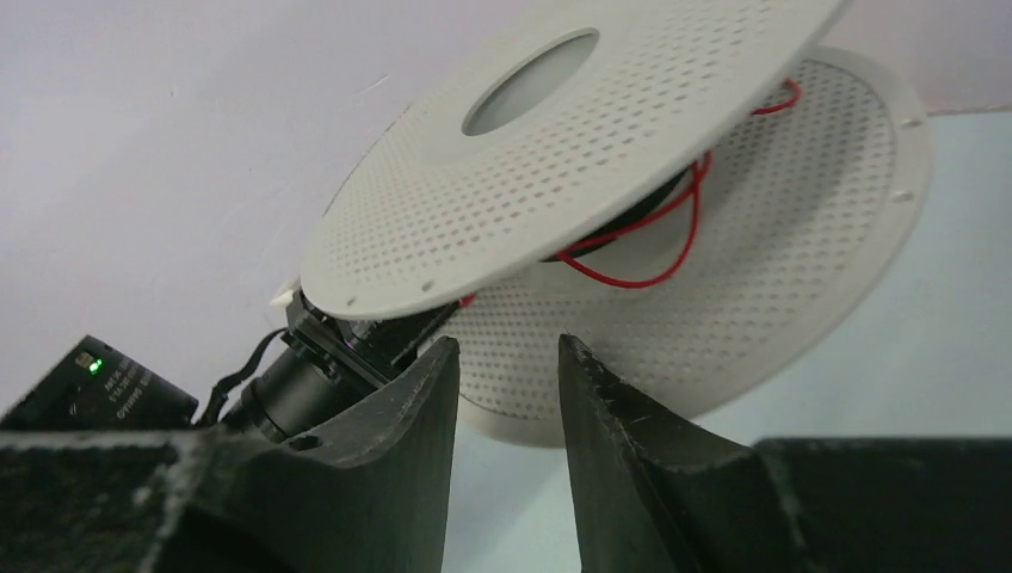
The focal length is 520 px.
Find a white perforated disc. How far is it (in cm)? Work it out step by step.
Position in the image: (816, 182)
Edges: (487, 432), (924, 118)
Apparent size = √((924 - 487)² + (432 - 118)²) = 538 px
Physical size ≈ 15.3 cm
Depth = focal length · physical size / apparent size = 520 · 15.3 / 538 = 14.8 cm
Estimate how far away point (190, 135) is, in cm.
51.5
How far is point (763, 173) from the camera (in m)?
0.159
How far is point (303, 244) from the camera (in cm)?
58.8
